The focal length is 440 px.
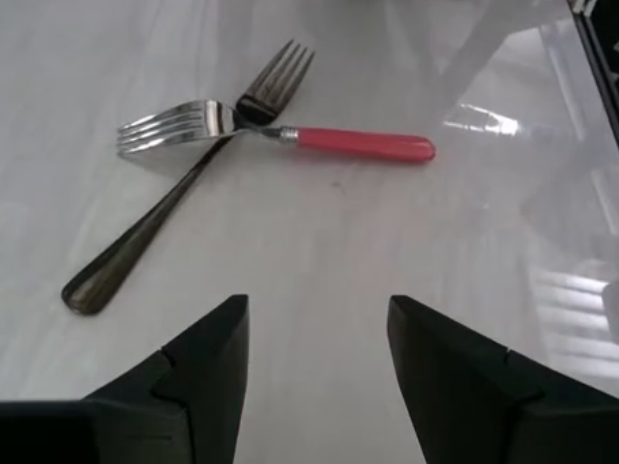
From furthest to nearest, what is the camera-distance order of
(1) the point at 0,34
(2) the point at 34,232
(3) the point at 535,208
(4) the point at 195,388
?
(3) the point at 535,208, (1) the point at 0,34, (2) the point at 34,232, (4) the point at 195,388

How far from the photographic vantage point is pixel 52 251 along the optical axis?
202 millimetres

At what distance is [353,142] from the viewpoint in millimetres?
274

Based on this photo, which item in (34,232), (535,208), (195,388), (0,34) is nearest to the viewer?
(195,388)

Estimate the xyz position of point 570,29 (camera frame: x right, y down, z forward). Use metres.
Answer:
(0.267, -0.208, 0.471)

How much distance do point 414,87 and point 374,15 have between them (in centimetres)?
9.1

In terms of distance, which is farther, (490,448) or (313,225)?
(313,225)

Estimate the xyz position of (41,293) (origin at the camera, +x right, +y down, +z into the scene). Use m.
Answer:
(-0.123, 0.028, 0.192)

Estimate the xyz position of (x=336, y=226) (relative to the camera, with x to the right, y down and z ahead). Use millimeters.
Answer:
(15, -3, 259)

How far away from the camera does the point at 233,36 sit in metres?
0.31

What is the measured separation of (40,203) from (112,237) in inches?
1.56

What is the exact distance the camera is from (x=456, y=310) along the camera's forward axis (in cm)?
25.9

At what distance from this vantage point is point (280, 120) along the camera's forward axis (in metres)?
0.28

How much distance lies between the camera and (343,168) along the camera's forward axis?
279mm

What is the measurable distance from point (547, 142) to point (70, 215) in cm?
34.2

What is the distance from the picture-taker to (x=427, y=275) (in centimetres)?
26.4

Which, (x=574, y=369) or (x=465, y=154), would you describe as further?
(x=465, y=154)

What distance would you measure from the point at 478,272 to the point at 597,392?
0.22 meters

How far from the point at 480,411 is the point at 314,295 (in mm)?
169

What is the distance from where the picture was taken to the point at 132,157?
237 mm

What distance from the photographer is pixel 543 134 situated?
1.182 feet

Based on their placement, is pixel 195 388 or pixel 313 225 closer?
pixel 195 388

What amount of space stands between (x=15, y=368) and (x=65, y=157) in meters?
0.11
